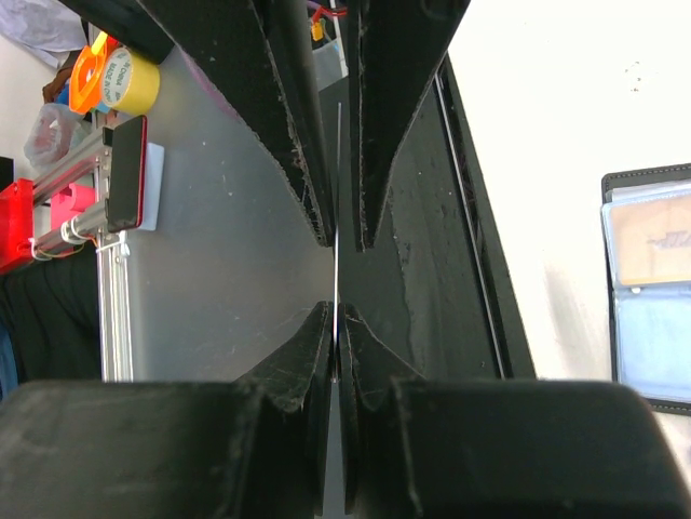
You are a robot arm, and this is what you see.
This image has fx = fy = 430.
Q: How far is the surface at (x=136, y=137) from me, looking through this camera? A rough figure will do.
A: 0.58 m.
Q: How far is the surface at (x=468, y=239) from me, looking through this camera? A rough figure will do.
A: 0.35 m.
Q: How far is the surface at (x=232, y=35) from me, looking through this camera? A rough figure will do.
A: 0.07 m.
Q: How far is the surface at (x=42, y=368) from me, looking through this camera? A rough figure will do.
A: 0.82 m.
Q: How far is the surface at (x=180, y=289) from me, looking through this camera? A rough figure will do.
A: 0.56 m.
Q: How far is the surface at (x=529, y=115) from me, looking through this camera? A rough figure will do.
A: 0.33 m.
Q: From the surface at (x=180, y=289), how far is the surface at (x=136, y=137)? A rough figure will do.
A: 0.22 m.
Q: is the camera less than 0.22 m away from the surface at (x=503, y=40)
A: No.
